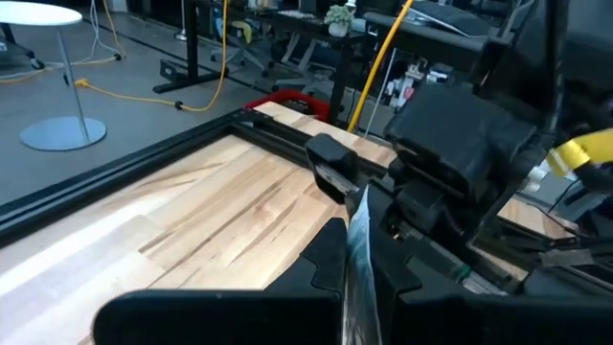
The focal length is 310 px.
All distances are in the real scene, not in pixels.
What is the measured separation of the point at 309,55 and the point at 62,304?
2417 mm

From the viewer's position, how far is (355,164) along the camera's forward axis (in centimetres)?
21.2

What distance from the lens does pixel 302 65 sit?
98.29 inches

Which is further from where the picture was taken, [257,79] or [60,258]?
[257,79]

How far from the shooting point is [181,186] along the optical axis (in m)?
0.424

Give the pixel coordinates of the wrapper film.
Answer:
[361,216]

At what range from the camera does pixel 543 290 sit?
5.10 inches

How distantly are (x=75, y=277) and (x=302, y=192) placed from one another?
283 millimetres

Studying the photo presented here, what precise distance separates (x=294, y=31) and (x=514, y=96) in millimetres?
1744

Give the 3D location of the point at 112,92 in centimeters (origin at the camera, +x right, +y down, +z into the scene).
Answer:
(-148.3, -62.5, 231.2)

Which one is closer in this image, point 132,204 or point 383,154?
point 132,204

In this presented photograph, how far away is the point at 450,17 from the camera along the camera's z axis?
78.7cm

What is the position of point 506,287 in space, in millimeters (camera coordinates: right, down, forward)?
(96, 55, 149)

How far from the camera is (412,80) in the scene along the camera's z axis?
2856 mm

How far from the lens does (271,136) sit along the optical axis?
21.72 inches

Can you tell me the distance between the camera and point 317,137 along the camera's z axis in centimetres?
21.8

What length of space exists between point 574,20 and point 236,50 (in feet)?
11.012

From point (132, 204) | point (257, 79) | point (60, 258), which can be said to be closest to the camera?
point (60, 258)
